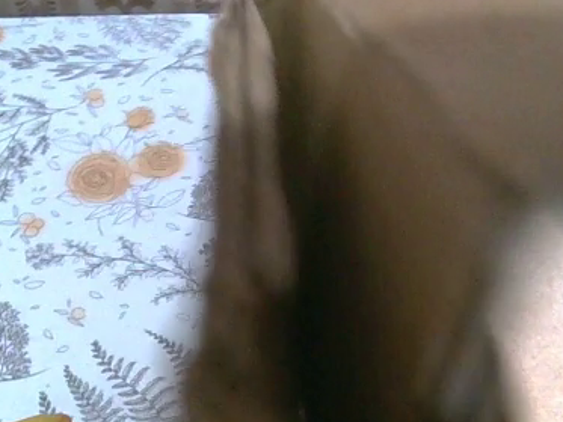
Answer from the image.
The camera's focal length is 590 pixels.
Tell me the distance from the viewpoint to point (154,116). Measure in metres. That's 0.402 m.
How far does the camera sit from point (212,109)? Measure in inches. Roughly 16.2 in.
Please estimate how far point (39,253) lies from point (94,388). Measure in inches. Estimated: 3.5 in.
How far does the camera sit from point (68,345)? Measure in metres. 0.309 m.
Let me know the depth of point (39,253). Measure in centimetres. I'd estimate 33.4 cm.
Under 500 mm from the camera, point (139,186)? Yes
